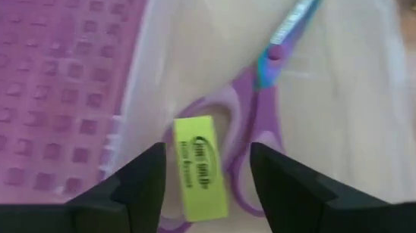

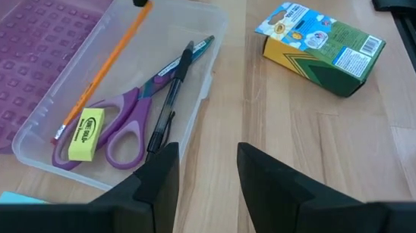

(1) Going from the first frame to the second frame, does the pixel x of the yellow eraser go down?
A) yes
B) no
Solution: A
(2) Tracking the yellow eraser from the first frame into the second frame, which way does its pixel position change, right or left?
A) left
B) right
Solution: A
